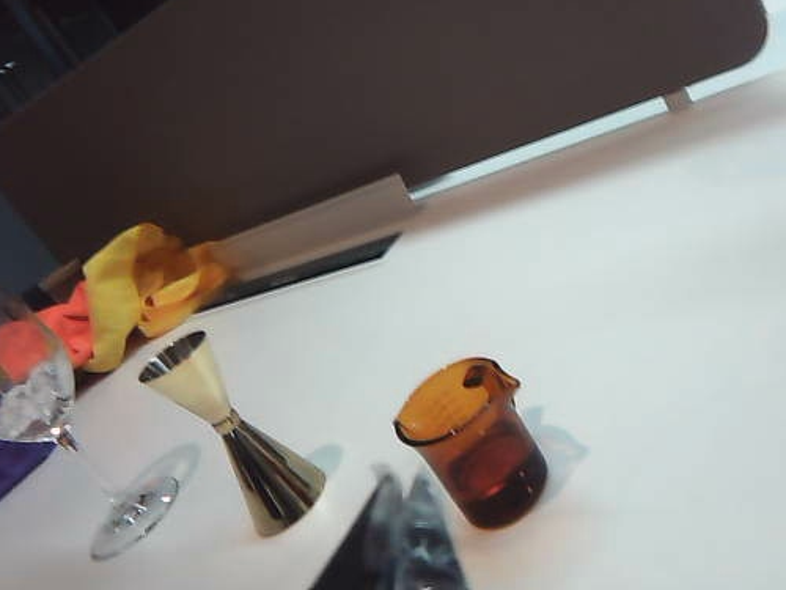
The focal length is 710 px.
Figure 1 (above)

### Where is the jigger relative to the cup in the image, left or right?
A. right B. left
B

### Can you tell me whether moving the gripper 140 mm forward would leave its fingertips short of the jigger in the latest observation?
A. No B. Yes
B

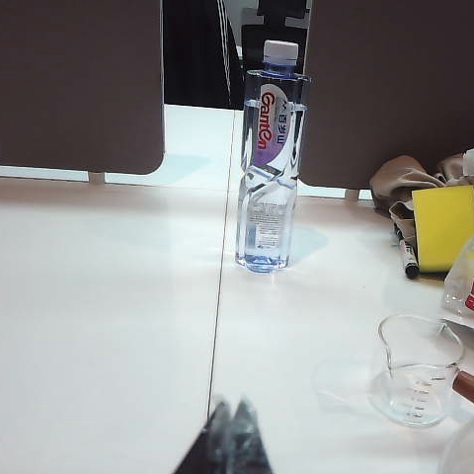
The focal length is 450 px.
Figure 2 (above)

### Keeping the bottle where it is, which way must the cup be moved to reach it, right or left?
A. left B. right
A

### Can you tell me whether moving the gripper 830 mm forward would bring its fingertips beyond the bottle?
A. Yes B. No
A

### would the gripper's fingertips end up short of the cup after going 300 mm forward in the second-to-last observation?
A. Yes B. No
B

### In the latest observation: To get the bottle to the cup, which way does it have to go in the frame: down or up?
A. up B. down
B

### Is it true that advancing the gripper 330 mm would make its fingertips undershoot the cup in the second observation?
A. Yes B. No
B

